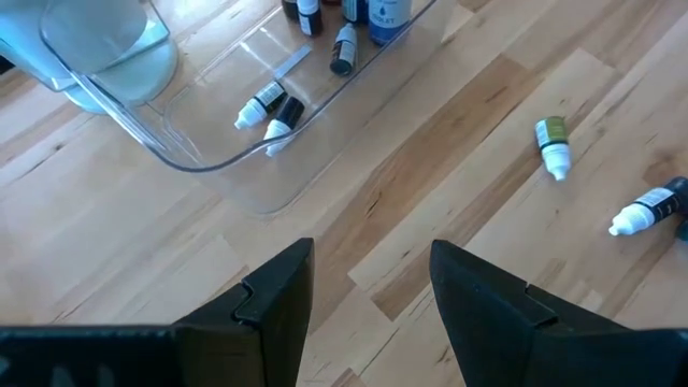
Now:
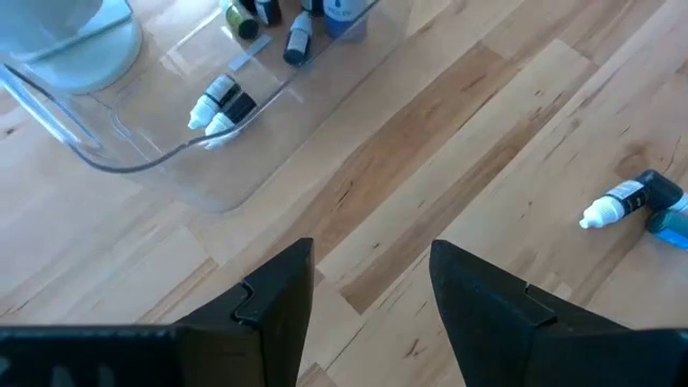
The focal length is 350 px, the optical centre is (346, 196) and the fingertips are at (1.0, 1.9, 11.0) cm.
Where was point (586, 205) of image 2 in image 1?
[615, 212]
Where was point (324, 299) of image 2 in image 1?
[356, 306]
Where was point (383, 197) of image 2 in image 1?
[411, 206]
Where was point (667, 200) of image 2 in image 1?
out of view
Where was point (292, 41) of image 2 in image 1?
[342, 52]
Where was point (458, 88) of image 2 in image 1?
[482, 99]
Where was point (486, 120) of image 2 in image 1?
[511, 130]
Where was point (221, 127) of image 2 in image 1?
[280, 131]
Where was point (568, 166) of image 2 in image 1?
[594, 174]
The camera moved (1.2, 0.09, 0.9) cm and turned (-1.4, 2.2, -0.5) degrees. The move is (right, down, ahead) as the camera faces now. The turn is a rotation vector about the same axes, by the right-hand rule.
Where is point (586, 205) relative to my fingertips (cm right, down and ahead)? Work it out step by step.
In image 1: (615, 212)
Lens distortion: small
Corrected for the turn = (615, 212) rotated by (1.4, -2.2, 0.5) degrees = (594, 205)
Parallax in x = 594 - 586 = 8 px, too small to triangulate
Depth: about 25.5 cm
Right of the camera: about 17.8 cm
Down from the camera: about 0.6 cm
Offset = (right, down, depth) - fingertips = (17.8, 0.6, 25.5) - (1.0, 1.9, 11.0) = (16.8, -1.3, 14.5) cm
Between the fingers? no
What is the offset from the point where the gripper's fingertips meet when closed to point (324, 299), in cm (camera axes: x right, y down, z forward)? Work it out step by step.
In image 1: (356, 306)
Lens distortion: small
Corrected for the turn = (356, 306) rotated by (1.4, -2.2, 0.5) degrees = (342, 297)
Parallax in x = 342 - 324 = 18 px
Pixels from centre = 342 - 346 = -4 px
Depth = (focal length * move right - pixels from centre * move ahead) / parallax = (350 * 1.2 - (-4) * 0.9) / 18 = (420 - (-3.6)) / 18 = 423.6 / 18 = 23.5 cm
Right of the camera = (x - centre x) * depth / focal length = (324 - 346) * 23.5 / 350 = -1.5 cm
Down from the camera = (y - centre y) * depth / focal length = (299 - 196) * 23.5 / 350 = 6.9 cm
Offset = (right, down, depth) - fingertips = (-1.5, 6.9, 23.5) - (1.0, 1.9, 11.0) = (-2.5, 5.0, 12.5) cm
Between the fingers? no
